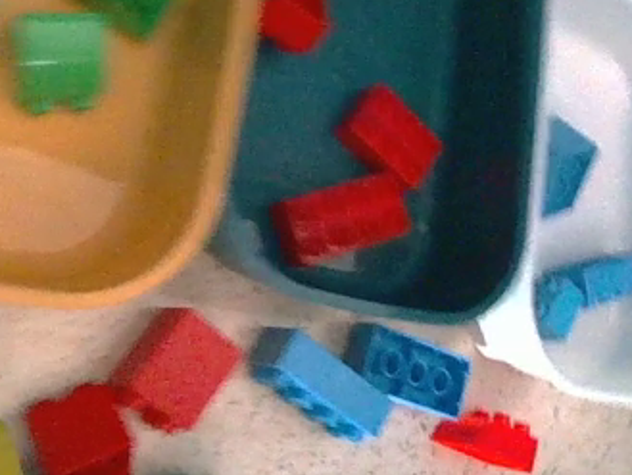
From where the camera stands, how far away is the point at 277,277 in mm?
287

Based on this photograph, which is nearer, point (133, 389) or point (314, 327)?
point (133, 389)

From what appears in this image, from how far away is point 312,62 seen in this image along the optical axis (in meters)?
0.376

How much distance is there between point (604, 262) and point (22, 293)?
1.097 ft

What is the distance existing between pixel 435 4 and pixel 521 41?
0.065 metres

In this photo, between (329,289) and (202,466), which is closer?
(202,466)

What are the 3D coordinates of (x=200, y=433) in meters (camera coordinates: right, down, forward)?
(-0.050, 0.085, 0.339)

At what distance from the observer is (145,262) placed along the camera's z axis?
273 mm

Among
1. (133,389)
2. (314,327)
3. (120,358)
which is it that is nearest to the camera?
(133,389)

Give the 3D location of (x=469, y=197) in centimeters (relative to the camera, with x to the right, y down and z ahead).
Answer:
(8.1, -2.1, 38.8)

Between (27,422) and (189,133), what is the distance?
12.4 cm

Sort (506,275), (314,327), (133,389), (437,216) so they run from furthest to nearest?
1. (437,216)
2. (314,327)
3. (506,275)
4. (133,389)

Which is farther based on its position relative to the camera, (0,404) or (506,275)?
(506,275)

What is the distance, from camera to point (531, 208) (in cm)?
36.1

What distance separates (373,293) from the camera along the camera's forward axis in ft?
1.248

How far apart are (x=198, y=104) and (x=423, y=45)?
0.556 ft

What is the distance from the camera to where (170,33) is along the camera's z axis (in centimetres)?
33.1

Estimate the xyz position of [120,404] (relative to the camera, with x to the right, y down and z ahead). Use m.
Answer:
(-0.076, 0.065, 0.303)

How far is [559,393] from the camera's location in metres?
0.457

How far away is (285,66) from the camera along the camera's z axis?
1.207 ft

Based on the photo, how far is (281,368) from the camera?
0.327m

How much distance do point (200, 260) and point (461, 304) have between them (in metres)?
0.122

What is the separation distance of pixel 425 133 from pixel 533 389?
0.568 feet
